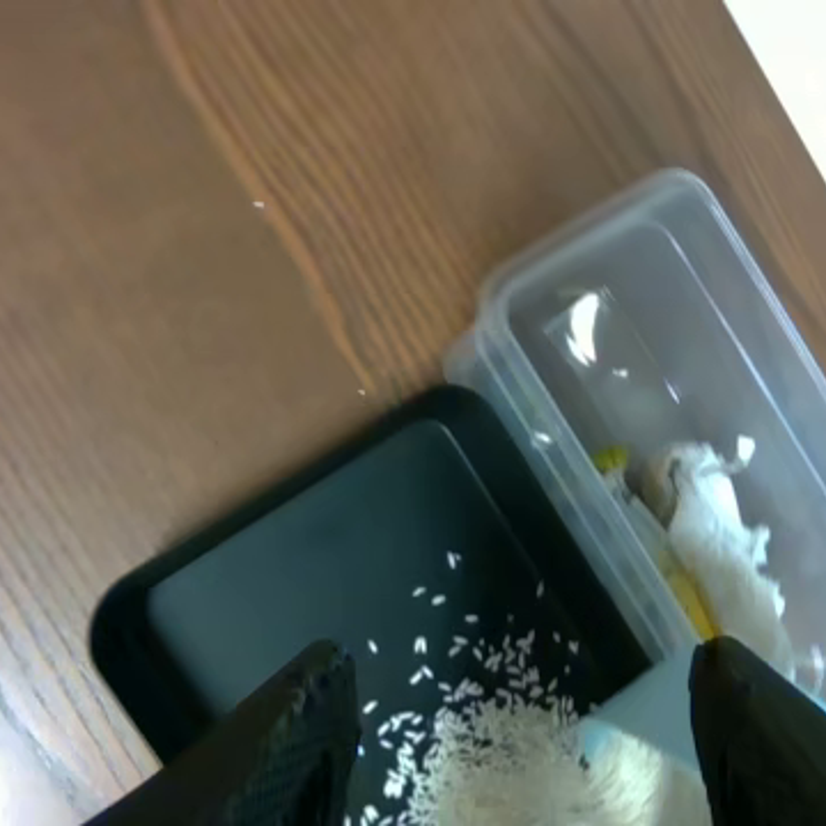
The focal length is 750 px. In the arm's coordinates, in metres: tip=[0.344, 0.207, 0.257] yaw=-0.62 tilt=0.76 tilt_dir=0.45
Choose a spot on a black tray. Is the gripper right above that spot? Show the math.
Black tray: pixel (306, 572)
Spot straight below the gripper: (269, 590)
Offset right in the image ≈ 0.015 m
Offset up in the image ≈ 0.008 m
Image right, in the arm's axes = (cos(yaw), sin(yaw)) = (cos(-0.62), sin(-0.62)) = (0.814, -0.581)
Image up, in the arm's axes = (-sin(yaw), cos(yaw)) = (0.581, 0.814)
Move = offset right × image right + offset up × image up = 0.015 × (0.814, -0.581) + 0.008 × (0.581, 0.814) = (0.017, -0.002) m
New position = tip + move = (0.344, 0.207) + (0.017, -0.002) = (0.361, 0.205) m
Distance to move = √(0.017² + (-0.002)²) = 0.017 m
Lined up (within 0.02 m)? 0.017 < 0.02, so yes
